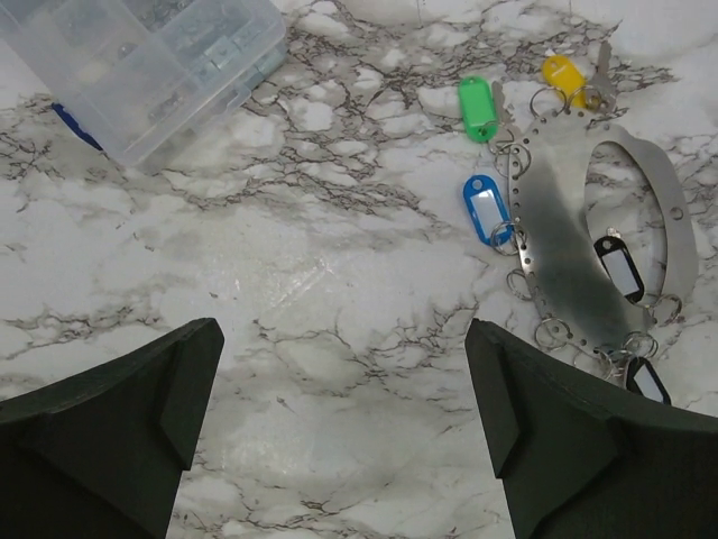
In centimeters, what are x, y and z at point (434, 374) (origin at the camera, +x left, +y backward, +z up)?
(-4.7, -28.7, -6.5)

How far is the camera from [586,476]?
7.5 cm

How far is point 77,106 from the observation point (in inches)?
10.15

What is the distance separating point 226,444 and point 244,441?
0.012 m

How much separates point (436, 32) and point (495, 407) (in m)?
0.281

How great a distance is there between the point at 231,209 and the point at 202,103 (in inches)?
2.66

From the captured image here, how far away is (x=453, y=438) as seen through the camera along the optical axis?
0.931 feet

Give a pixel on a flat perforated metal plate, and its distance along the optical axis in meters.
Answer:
(558, 254), 0.294 meters

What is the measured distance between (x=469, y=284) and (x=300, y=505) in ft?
0.591

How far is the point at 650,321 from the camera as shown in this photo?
0.291 m

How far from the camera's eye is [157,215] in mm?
295

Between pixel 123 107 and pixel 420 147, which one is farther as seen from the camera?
pixel 420 147

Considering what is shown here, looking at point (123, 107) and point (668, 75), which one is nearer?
point (123, 107)

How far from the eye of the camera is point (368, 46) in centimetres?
30.9

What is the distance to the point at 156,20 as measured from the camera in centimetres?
27.2

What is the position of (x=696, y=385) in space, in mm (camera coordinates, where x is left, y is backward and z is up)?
(-221, -289, -73)

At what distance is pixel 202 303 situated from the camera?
29.0cm

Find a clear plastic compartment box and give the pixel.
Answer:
(146, 55)

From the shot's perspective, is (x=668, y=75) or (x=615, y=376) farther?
(x=668, y=75)
